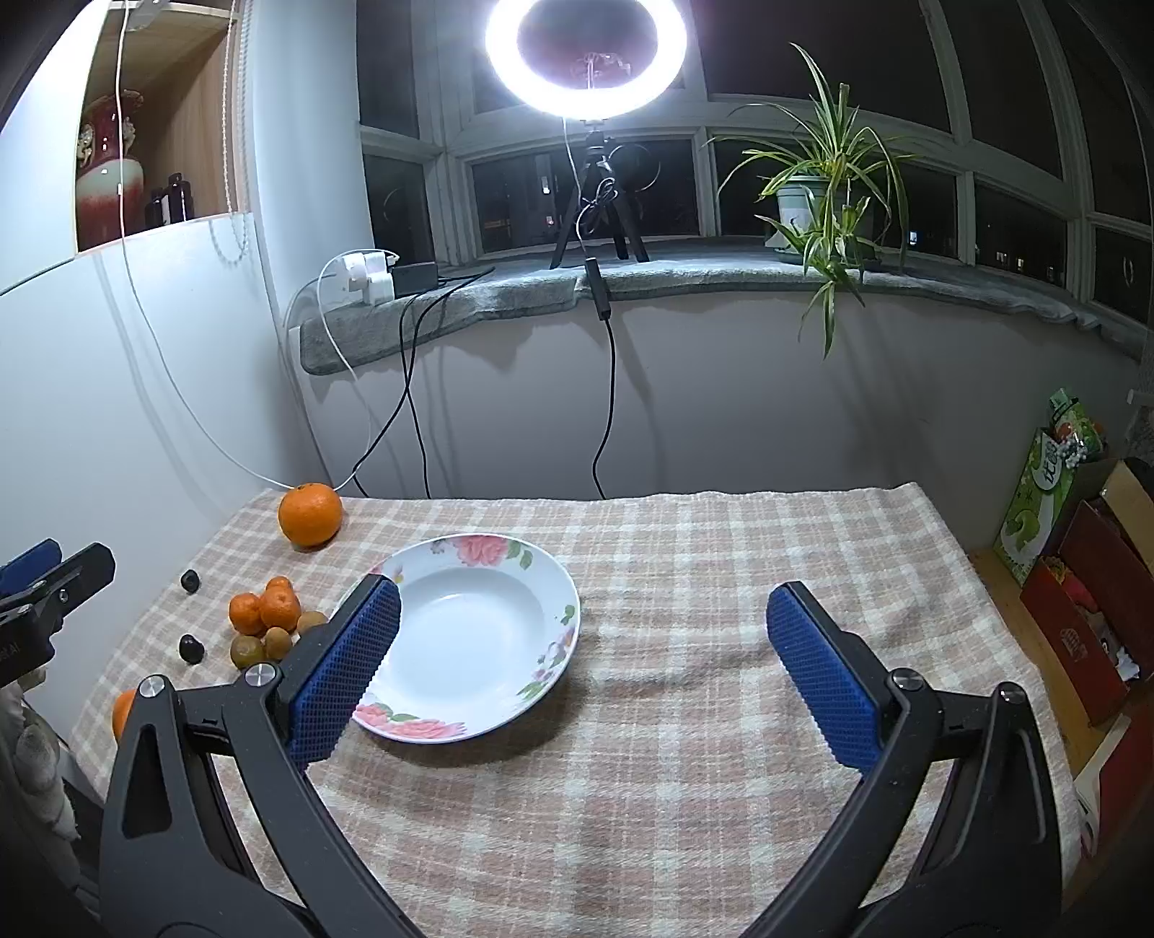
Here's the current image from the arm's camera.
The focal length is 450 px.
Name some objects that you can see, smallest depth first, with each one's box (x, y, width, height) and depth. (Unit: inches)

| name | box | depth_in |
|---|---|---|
| brown kiwi fruit | [230, 635, 36, 36] | 9.6 |
| brown kiwi fruit | [263, 627, 30, 34] | 10.4 |
| orange fruit | [229, 592, 36, 44] | 11.0 |
| orange fruit | [260, 587, 41, 45] | 11.3 |
| white floral plate | [353, 534, 227, 210] | 11.6 |
| green potted plant | [722, 44, 187, 312] | 13.9 |
| orange fruit | [278, 483, 65, 65] | 14.9 |
| black tripod | [550, 129, 100, 140] | 19.4 |
| white power adapter | [342, 250, 58, 56] | 19.9 |

